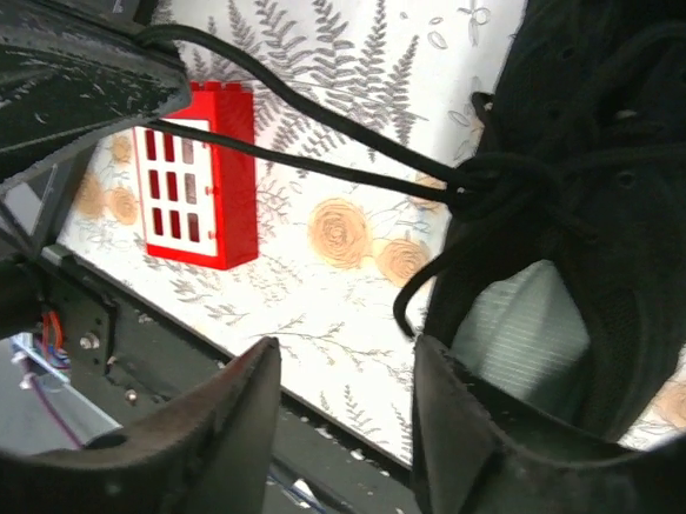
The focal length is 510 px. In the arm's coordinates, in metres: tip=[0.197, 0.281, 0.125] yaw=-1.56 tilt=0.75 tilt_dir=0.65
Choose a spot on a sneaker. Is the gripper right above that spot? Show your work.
Sneaker: at (661, 107)
Where the gripper would land: (468, 258)
Offset right in the picture: about 0.071 m
Offset up in the picture: about 0.066 m
Picture right, in the arm's axes = (cos(yaw), sin(yaw)) = (cos(-1.56), sin(-1.56)) = (0.011, -1.000)
Picture up, in the arm's axes = (-sin(yaw), cos(yaw)) = (1.000, 0.011)
Move = offset right * picture right + offset up * picture up = 0.071 * (0.011, -1.000) + 0.066 * (1.000, 0.011) = (0.067, -0.070) m
New position = tip + move = (0.197, 0.281) + (0.067, -0.070) = (0.264, 0.211) m
Distance to move = sqrt(0.067^2 + (-0.070)^2) = 0.097 m
Lined up (within 0.02 m)? 0.097 >= 0.02, so no
